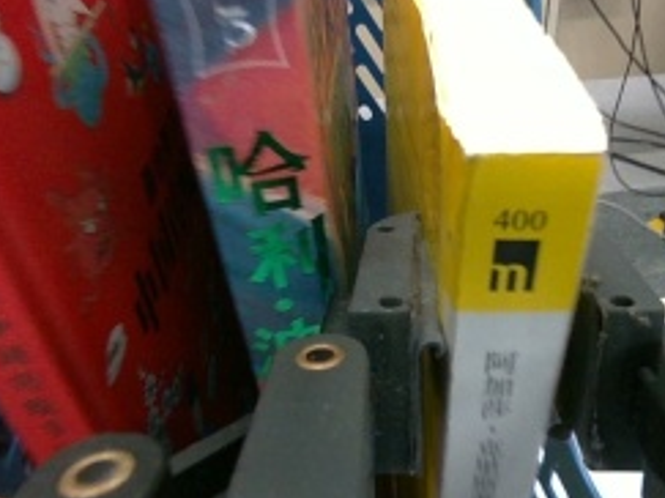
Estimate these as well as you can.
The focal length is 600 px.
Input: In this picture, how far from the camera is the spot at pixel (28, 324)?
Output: 9.6 centimeters.
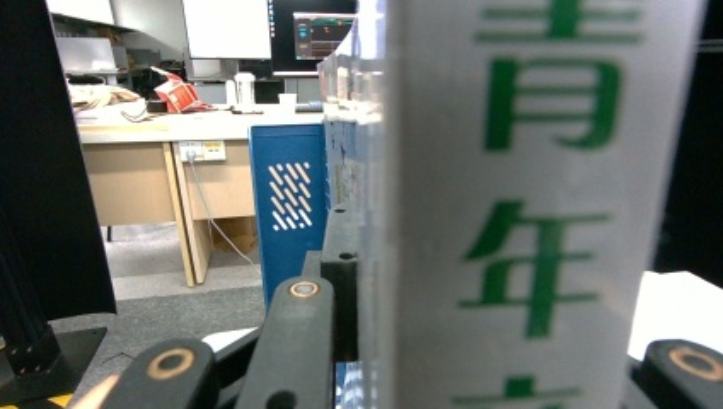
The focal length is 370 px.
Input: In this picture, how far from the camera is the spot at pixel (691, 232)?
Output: 121.8 centimeters.
